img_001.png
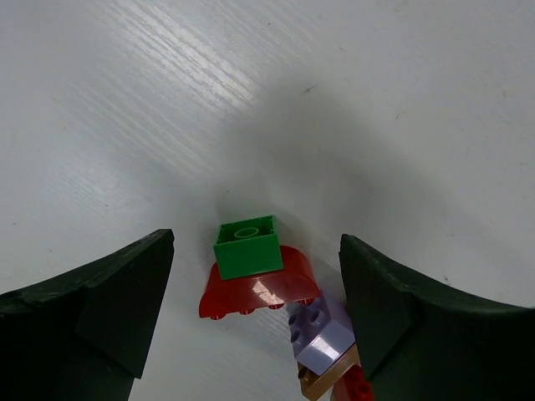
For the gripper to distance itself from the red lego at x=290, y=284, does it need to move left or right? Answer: left
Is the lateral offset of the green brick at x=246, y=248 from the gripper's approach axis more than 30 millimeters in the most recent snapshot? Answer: No.
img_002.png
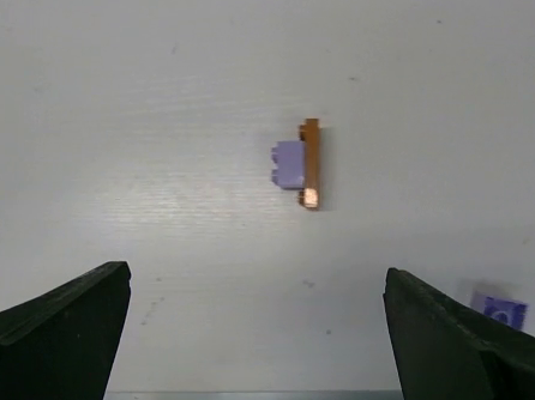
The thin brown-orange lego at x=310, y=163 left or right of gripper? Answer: right
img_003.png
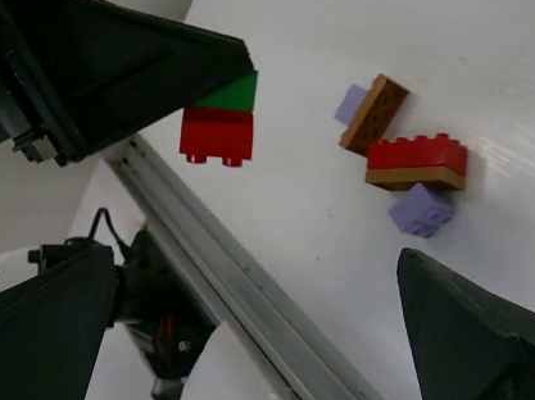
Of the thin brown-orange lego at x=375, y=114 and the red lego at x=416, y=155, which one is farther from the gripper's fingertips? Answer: thin brown-orange lego
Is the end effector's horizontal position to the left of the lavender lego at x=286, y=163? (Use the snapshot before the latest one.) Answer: Yes.
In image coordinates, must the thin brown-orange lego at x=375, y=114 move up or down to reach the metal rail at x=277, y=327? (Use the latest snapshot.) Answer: down
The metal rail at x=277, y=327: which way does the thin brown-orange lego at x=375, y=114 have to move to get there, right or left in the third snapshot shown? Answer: left
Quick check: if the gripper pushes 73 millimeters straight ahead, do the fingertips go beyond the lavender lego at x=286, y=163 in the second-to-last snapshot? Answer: No.
